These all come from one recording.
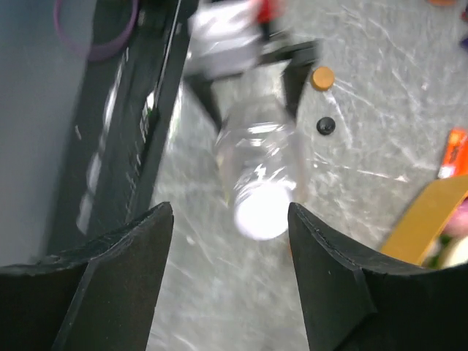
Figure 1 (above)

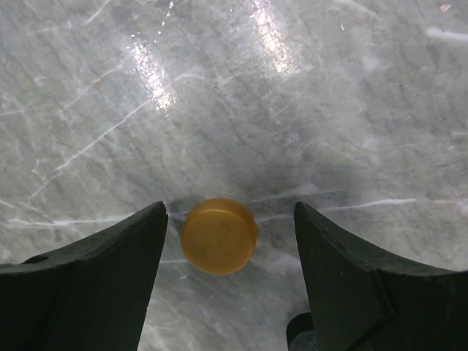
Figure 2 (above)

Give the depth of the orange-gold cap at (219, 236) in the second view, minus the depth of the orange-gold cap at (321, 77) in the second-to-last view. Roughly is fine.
-14 in.
